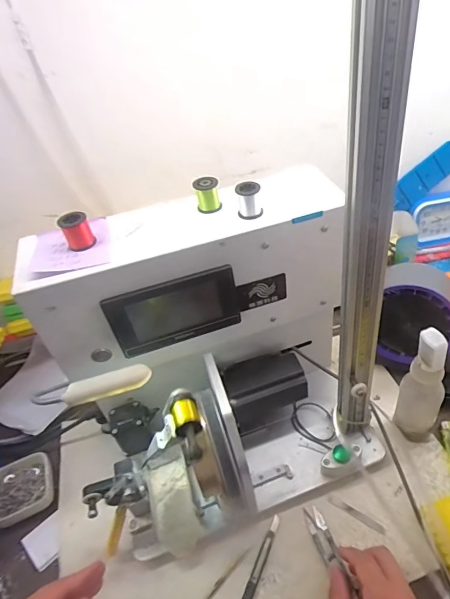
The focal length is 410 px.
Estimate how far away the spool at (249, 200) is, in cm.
43.8
